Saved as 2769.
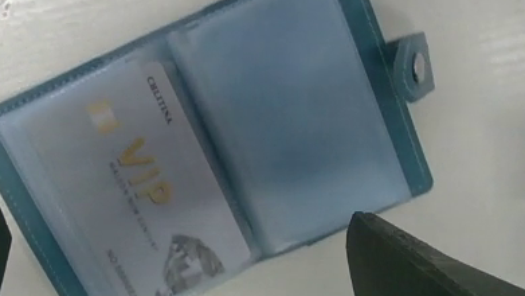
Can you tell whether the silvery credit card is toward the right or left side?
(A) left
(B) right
(A)
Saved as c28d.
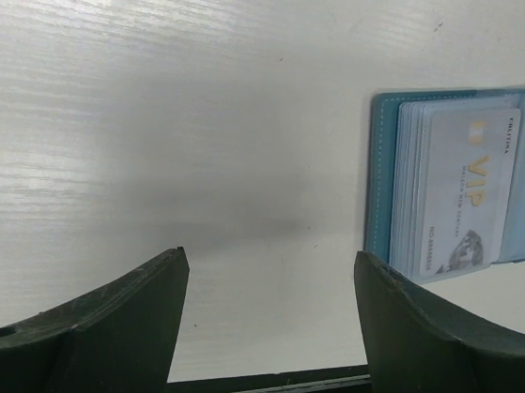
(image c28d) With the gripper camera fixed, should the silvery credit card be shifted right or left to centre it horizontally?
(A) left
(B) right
(A)
